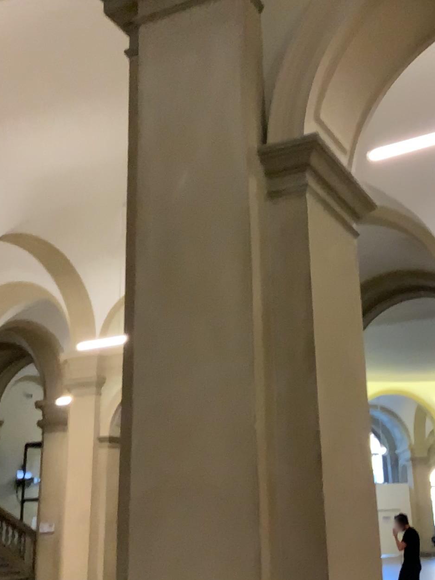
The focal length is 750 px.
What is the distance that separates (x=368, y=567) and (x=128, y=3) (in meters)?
2.76

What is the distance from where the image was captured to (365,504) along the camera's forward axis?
8.96 ft

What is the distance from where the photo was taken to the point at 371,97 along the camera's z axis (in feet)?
12.3

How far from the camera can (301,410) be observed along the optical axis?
9.26 ft

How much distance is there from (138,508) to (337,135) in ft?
6.10

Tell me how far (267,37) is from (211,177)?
30.2 inches

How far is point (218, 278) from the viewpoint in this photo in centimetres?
290

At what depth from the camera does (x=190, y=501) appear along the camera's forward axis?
8.93ft

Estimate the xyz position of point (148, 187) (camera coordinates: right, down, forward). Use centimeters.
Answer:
(-30, -44, 324)

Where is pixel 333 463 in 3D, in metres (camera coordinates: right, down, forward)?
(0.43, 0.64, 2.74)

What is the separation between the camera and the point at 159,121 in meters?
3.28

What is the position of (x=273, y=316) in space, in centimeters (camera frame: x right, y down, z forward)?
(23, 11, 296)

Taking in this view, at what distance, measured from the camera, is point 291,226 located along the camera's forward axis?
3.08 m

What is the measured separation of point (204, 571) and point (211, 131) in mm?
1704

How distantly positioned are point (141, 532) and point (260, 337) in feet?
2.78

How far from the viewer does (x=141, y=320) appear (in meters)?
3.10

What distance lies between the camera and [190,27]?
3.32 meters
